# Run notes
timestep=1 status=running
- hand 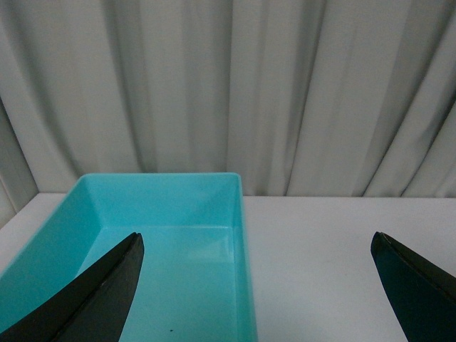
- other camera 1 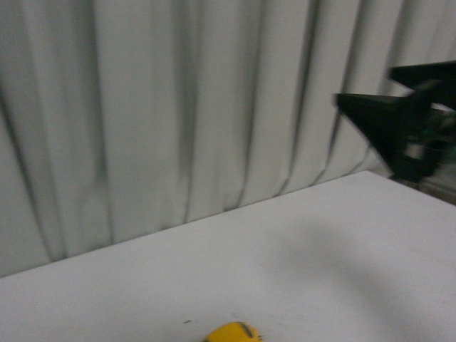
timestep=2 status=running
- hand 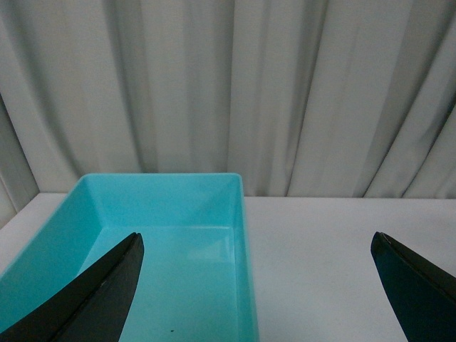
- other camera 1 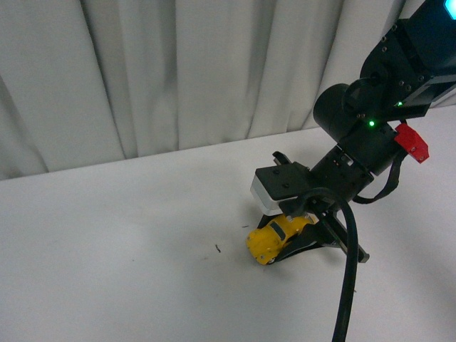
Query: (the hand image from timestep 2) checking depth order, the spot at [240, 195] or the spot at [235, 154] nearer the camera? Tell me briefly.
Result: the spot at [240, 195]
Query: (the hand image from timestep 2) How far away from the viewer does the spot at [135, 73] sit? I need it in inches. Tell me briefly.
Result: I'd estimate 17in.
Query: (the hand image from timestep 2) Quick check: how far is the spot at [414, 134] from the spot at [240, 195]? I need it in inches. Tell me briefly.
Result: approx 13in
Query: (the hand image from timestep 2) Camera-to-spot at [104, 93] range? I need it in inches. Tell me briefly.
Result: 17in.
